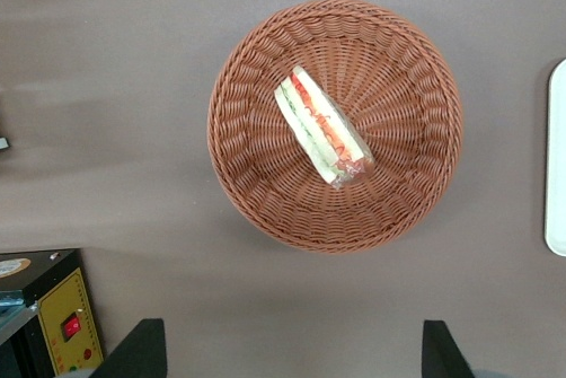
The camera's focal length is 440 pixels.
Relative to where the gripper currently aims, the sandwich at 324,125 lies 0.8 centimeters to the right and 6.5 centimeters up.
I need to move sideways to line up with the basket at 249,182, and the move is 8.5 centimeters to the left.
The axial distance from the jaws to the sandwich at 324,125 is 30.7 centimeters.
